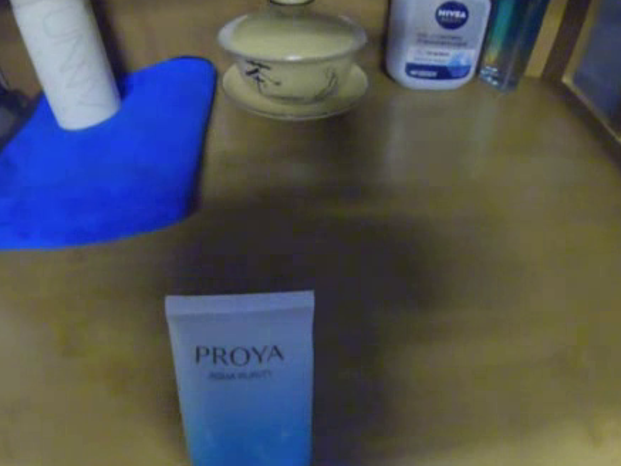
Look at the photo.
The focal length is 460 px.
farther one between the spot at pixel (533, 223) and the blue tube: the spot at pixel (533, 223)
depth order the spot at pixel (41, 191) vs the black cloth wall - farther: no black cloth wall in this image
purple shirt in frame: false
